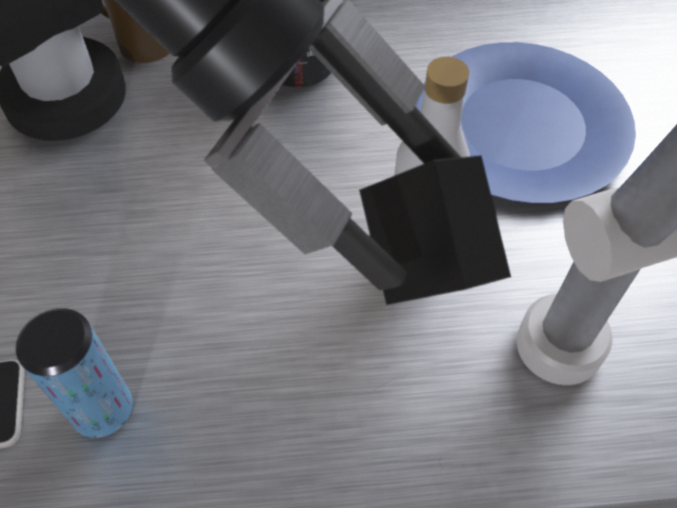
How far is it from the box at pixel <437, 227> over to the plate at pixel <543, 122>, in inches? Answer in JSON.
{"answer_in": 18.8}

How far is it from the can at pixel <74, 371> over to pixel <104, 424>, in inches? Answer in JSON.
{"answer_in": 3.8}

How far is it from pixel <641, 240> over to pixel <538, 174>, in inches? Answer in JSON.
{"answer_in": 11.6}

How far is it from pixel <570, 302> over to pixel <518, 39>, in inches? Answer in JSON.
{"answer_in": 16.9}

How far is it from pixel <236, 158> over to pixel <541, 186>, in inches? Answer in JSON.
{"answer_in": 19.2}

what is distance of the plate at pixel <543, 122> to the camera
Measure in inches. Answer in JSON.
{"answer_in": 31.6}

